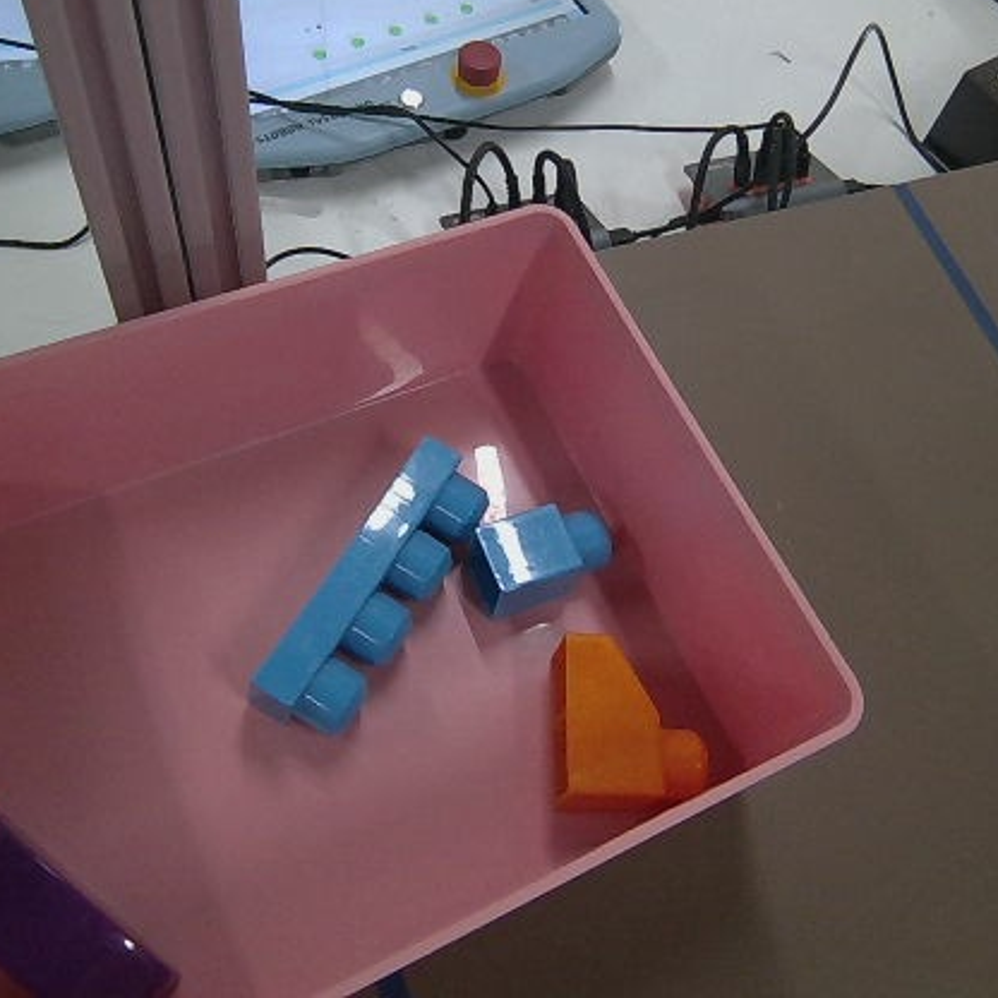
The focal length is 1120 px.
Please state how far the orange block at (620, 756) has to travel left/right, up/down and forward/back, in directions relative to the camera, to get to the small blue block at (528, 560). I need it in millimetres. No need to be exact.
Left: 35mm, up: 71mm and forward: 35mm.
At a 30mm opening, is the small blue block at (528, 560) narrow enough for the gripper fingers?
No.
